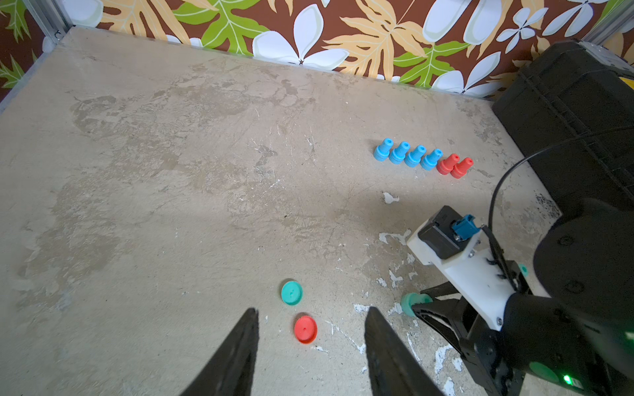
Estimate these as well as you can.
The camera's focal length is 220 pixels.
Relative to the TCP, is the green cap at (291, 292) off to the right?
No.
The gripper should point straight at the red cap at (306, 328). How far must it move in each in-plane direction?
Left: 9 mm, then down: 158 mm.
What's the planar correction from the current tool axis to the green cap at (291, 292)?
Left: 28 mm, then down: 135 mm.
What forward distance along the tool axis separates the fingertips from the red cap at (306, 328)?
101 mm.
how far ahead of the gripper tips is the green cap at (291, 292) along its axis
130 mm.
